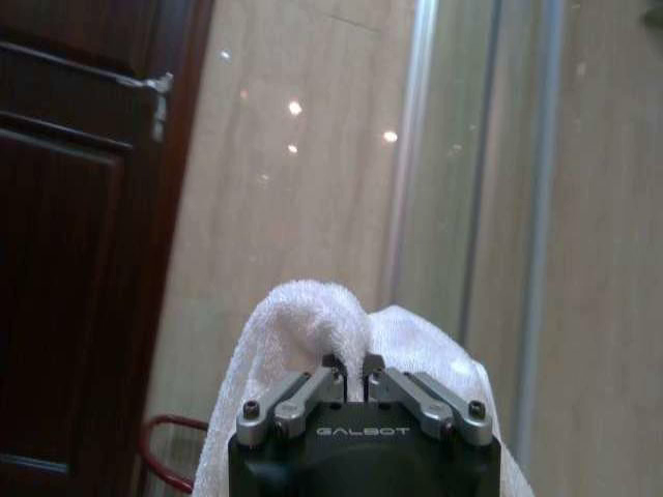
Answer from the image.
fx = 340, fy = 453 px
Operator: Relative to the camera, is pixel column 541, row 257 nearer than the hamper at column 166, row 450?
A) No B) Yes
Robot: A) No
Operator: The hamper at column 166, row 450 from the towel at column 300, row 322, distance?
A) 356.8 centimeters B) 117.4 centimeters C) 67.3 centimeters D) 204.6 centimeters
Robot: C) 67.3 centimeters
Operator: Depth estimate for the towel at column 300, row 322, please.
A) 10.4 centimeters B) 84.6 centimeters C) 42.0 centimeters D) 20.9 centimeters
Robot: D) 20.9 centimeters
